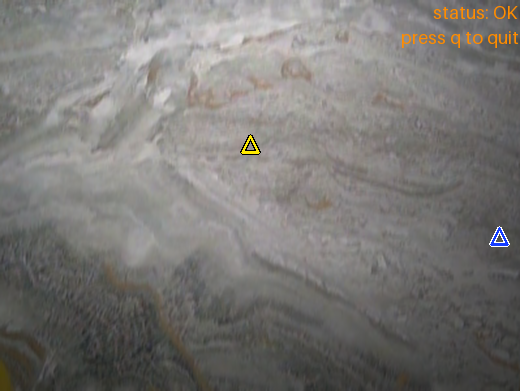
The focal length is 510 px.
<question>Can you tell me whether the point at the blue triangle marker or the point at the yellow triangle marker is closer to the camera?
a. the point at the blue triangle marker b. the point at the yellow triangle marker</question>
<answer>a. the point at the blue triangle marker</answer>
